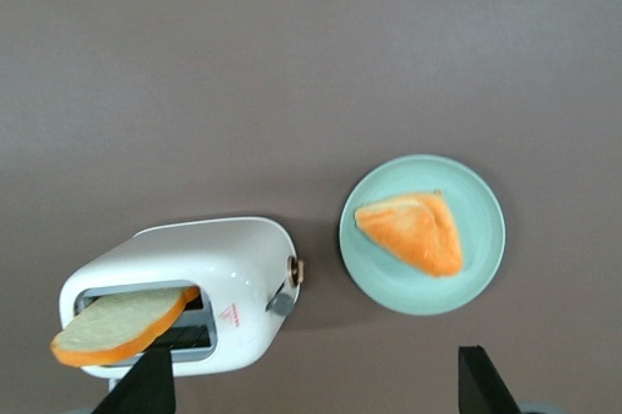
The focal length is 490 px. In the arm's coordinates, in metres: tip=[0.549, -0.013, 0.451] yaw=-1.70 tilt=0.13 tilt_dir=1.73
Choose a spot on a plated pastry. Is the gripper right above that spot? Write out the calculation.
Plated pastry: at (414, 233)
Going straight down, the gripper lands at: (387, 162)
Gap right in the image ≈ 0.032 m
Gap up in the image ≈ -0.080 m
Image right, in the arm's axes = (cos(yaw), sin(yaw)) = (cos(-1.70), sin(-1.70)) = (-0.129, -0.992)
Image up, in the arm's axes = (-sin(yaw), cos(yaw)) = (0.992, -0.129)
Move = gap right × image right + gap up × image up = 0.032 × (-0.129, -0.992) + (-0.080) × (0.992, -0.129) = (-0.083, -0.021) m
Goal = tip + move = (0.549, -0.013) + (-0.083, -0.021) = (0.466, -0.034) m
Distance to move = √((-0.083)² + (-0.021)²) = 0.086 m
Lined up (within 0.02 m)? 0.086 ≥ 0.02, so no
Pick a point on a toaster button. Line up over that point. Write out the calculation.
Toaster button: at (280, 301)
Going straight down, the gripper lands at: (387, 162)
Gap right in the image ≈ -0.102 m
Gap up in the image ≈ -0.122 m
Image right, in the arm's axes = (cos(yaw), sin(yaw)) = (cos(-1.70), sin(-1.70)) = (-0.129, -0.992)
Image up, in the arm's axes = (-sin(yaw), cos(yaw)) = (0.992, -0.129)
Move = gap right × image right + gap up × image up = -0.102 × (-0.129, -0.992) + (-0.122) × (0.992, -0.129) = (-0.108, 0.117) m
Goal = tip + move = (0.549, -0.013) + (-0.108, 0.117) = (0.441, 0.104) m
Distance to move = √((-0.108)² + 0.117²) = 0.159 m
Already lined up (within 0.02 m)? 0.159 ≥ 0.02, so no
